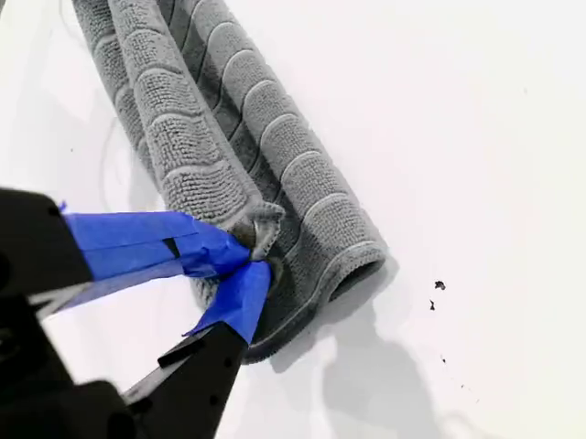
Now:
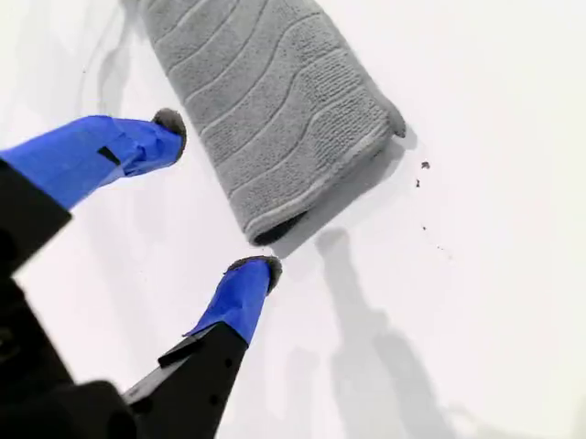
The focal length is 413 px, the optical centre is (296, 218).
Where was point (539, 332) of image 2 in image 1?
[538, 423]
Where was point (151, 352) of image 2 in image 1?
hidden
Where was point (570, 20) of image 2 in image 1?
[546, 76]
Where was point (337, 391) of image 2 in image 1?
out of view
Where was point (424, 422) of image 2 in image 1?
out of view
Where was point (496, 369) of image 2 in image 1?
out of view
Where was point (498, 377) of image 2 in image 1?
out of view
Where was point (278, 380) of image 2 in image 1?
out of view
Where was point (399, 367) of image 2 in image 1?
out of view
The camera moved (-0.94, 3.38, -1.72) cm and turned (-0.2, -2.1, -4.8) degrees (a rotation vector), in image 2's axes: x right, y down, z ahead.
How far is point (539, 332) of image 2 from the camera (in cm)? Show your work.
In image 1: (538, 423)
Lens distortion: small
Corrected for the turn = (538, 423) rotated by (0.2, 2.1, 4.8) degrees = (540, 446)
Parallax in y = 446 - 332 = 114 px
Pixels from centre = 446 - 218 = 228 px
Depth = (focal length × move down - pixels from centre × move ahead) / parallax = (413 × 3.38 - 228 × (-1.72)) / 114 = (1395.94 - (-392.16)) / 114 = 1788.1 / 114 = 15.7 cm
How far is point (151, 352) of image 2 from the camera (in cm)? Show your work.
In image 1: hidden, so can't triangulate
Depth by eye ≈ 30.1 cm
